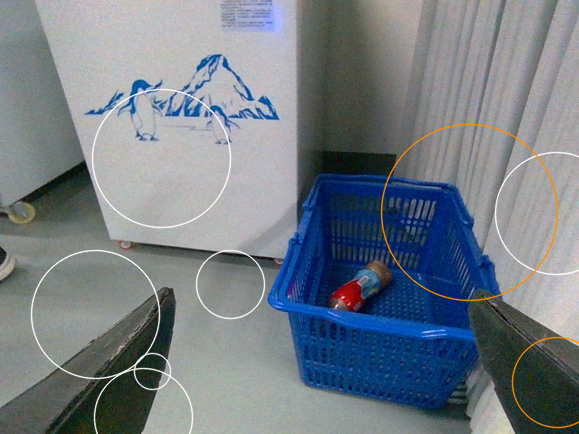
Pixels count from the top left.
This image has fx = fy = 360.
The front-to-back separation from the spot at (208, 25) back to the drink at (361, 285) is 15 cm.
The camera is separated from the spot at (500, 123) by 56 cm.
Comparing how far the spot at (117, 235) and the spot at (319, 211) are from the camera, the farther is the spot at (117, 235).
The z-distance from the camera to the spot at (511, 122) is 53 cm.
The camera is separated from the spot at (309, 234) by 71 cm.
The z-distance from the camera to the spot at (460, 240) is 64 cm.
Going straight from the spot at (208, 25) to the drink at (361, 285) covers 59 cm.
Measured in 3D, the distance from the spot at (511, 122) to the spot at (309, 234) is 38 cm.
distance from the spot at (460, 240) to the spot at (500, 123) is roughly 21 cm
